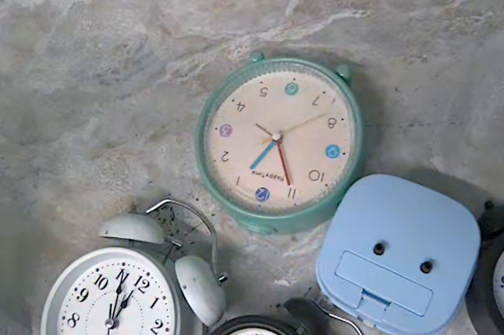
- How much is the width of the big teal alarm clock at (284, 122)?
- The big teal alarm clock at (284, 122) is approximately 12.2 cm in width.
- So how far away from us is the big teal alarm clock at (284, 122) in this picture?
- Measured from the camera, the big teal alarm clock at (284, 122) is 39.5 cm away.
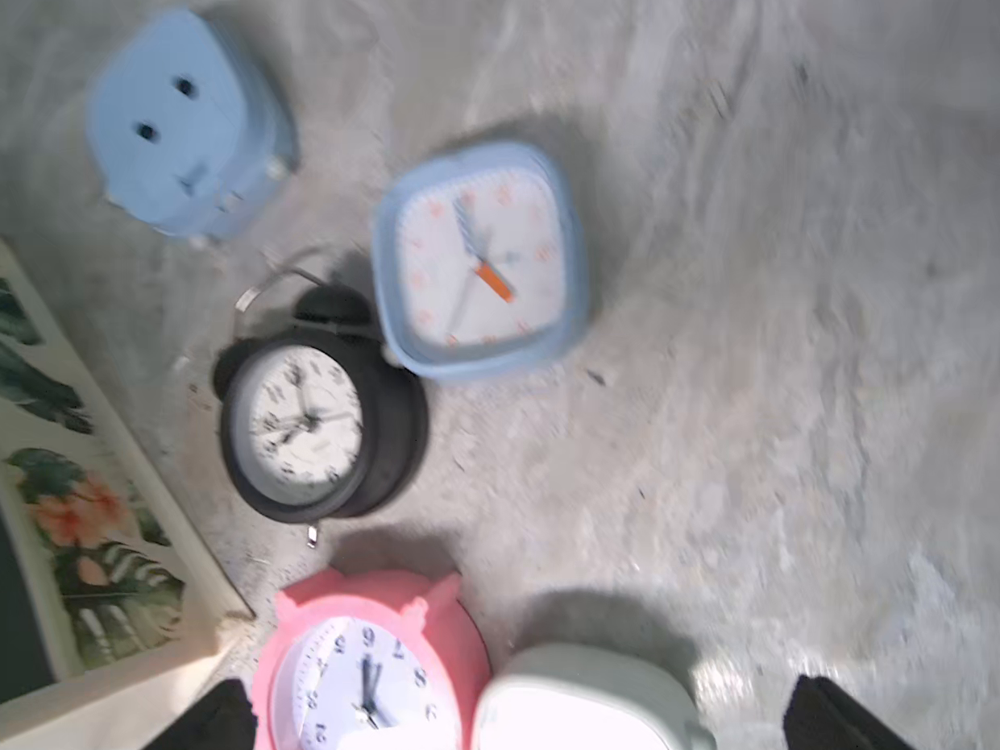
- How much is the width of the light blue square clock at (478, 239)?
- The light blue square clock at (478, 239) is approximately 9.8 cm in width.
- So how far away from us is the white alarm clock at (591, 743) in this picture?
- Measured from the camera, the white alarm clock at (591, 743) is 20.9 cm away.
